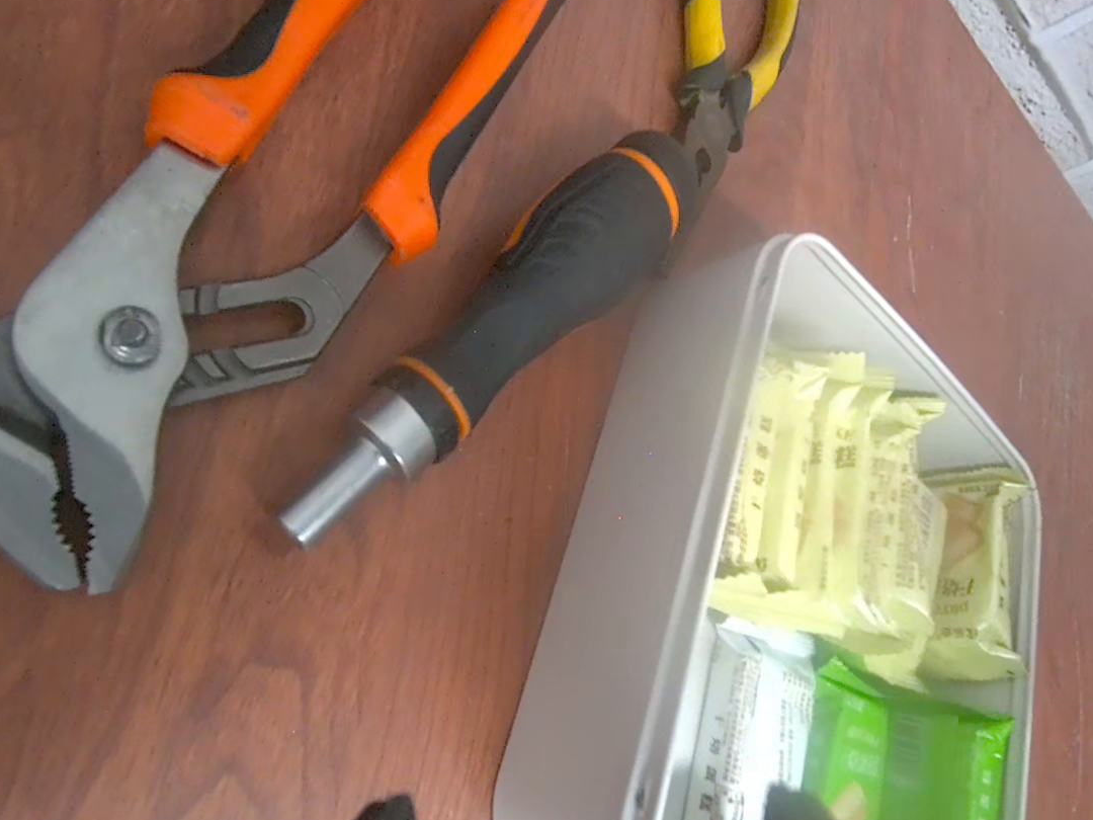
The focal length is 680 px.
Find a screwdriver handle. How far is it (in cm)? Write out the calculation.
Pixel: (586, 247)
Edge pixels: (507, 242), (579, 325)
Size in the image = sqrt((579 - 507)^2 + (325 - 242)^2) = 110 px
Real size ≈ 2.8 cm
Depth = focal length * real size / size in the image = 680 * 2.8 / 110 = 17.3 cm
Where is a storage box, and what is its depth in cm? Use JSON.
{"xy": [593, 779], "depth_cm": 15.6}
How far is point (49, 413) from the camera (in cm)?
12.5
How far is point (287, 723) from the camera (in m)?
0.15
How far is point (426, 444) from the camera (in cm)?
15.8
